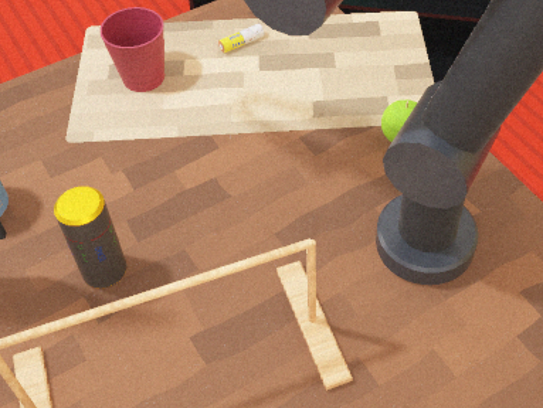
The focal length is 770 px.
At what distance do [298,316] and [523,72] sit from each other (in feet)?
1.268

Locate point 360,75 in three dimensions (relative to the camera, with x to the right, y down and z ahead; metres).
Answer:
(0.132, -0.190, 1.131)

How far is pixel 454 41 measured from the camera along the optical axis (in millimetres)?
2480

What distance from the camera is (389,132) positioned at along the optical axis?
1.014m

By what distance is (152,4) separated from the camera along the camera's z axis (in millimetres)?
2682

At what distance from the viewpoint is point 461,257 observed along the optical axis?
0.890 m

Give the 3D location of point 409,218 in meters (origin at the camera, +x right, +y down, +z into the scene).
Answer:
(0.156, 0.017, 0.870)

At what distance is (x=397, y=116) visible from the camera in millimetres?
1002

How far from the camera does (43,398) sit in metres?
0.840

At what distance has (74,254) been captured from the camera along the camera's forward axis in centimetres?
88.1

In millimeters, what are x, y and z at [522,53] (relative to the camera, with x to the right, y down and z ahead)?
(206, -124, 618)

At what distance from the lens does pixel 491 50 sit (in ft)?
2.078

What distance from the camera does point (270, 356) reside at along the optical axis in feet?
2.846
